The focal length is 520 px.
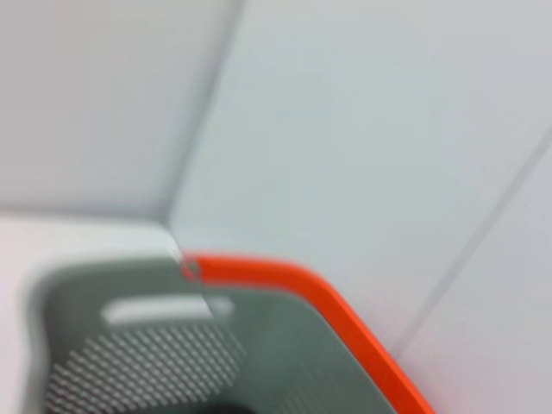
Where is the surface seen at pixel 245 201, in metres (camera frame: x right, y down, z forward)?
(-0.044, -0.010, 0.633)

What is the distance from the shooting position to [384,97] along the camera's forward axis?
0.468 m

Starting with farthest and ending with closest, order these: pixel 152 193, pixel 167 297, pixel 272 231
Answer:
pixel 152 193, pixel 272 231, pixel 167 297

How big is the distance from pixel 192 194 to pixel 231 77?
179 millimetres

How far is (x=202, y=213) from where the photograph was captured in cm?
71.1

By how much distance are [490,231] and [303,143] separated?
0.229 m

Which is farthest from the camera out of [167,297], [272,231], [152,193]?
[152,193]

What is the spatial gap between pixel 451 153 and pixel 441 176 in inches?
0.79

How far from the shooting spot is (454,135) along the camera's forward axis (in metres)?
0.412

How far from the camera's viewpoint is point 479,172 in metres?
0.394

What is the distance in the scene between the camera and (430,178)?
0.428 m

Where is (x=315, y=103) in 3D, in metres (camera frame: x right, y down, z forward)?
(0.035, -0.110, 0.540)

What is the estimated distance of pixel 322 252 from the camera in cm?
52.8

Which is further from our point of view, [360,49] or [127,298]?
[360,49]

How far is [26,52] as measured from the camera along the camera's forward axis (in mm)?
526

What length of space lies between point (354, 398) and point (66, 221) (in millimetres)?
420

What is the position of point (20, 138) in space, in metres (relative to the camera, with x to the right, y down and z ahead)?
(-0.288, -0.079, 0.583)

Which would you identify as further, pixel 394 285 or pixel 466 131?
pixel 394 285

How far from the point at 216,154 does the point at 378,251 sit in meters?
0.282

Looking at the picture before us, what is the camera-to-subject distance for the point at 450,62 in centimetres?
41.6

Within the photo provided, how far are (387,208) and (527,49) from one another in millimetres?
165

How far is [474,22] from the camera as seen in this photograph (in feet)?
1.312

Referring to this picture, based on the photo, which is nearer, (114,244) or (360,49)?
(360,49)
